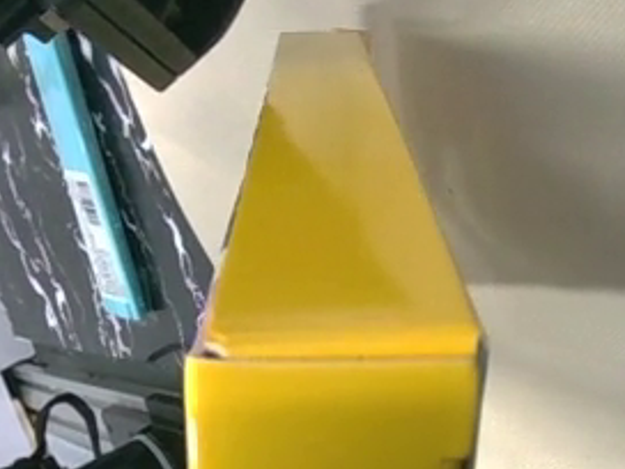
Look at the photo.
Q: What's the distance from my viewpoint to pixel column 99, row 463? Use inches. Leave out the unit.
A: 23.7
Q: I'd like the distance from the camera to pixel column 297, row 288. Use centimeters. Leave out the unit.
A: 7.7
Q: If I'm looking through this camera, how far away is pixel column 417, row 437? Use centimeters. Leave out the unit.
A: 6.9
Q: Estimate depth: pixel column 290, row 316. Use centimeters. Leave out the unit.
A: 7.2
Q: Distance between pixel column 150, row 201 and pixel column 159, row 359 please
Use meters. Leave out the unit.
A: 0.119
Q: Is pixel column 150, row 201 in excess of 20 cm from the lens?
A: Yep.
